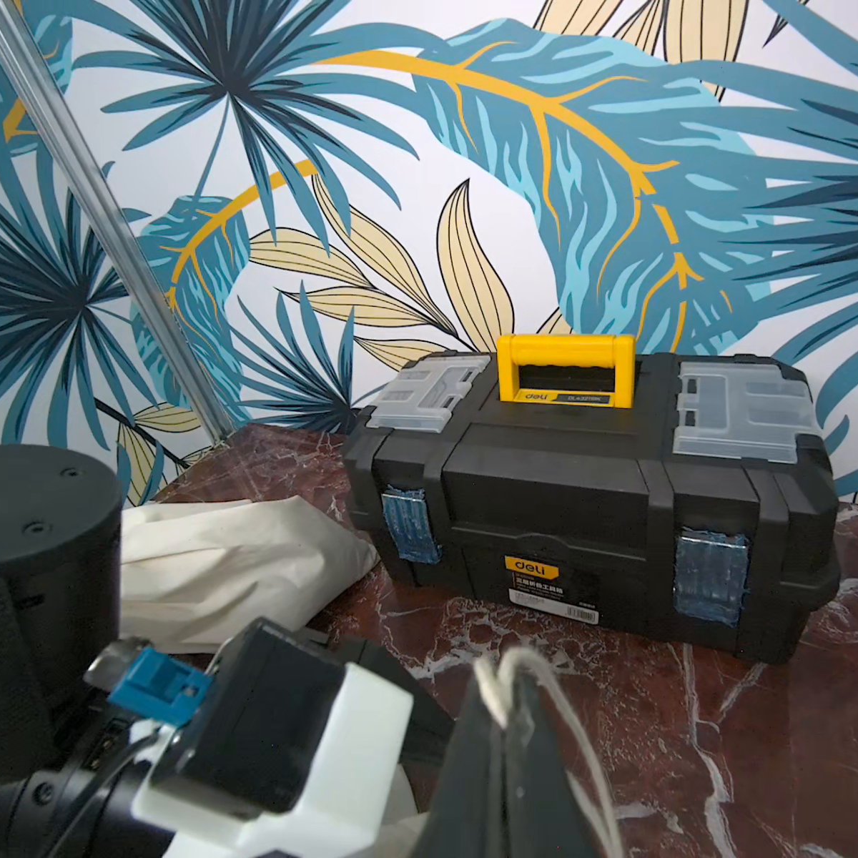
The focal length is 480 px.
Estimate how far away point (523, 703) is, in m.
0.081
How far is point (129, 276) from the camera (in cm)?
75.2
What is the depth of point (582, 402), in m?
0.429
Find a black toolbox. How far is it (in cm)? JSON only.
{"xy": [651, 516], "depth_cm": 34.7}
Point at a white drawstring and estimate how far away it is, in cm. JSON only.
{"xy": [494, 681], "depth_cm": 8.8}
